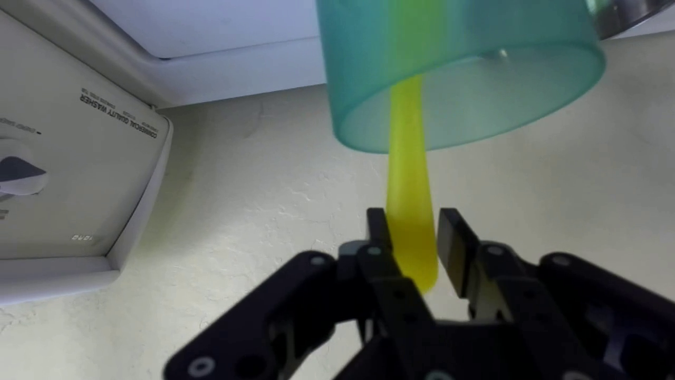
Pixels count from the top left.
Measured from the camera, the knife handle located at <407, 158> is 6in away.
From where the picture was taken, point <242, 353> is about 3in away.
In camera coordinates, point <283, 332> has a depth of 4in.
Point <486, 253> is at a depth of 5in.
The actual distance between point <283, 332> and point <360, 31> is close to 3in.
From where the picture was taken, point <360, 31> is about 4in away.
